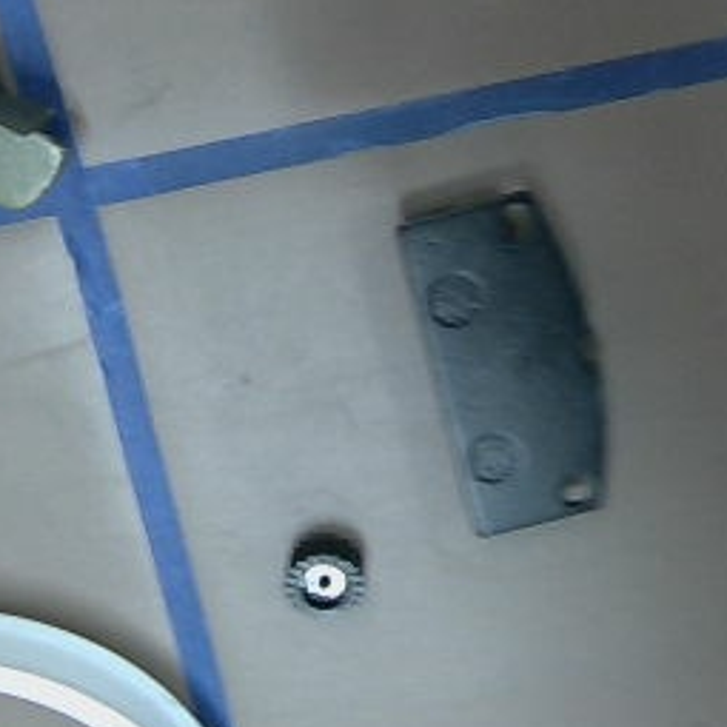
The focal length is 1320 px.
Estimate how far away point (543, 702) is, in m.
0.379
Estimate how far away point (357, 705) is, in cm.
37.8
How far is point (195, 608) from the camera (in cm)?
36.6
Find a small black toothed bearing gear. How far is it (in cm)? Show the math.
Location: (329, 580)
Opposite edges: (326, 531), (326, 611)
Size in pixels = 611 - 531 = 80 px
Real size ≈ 2.2 cm
Depth = focal length × real size / size in pixels = 1320 × 2.2 / 80 = 36.3 cm
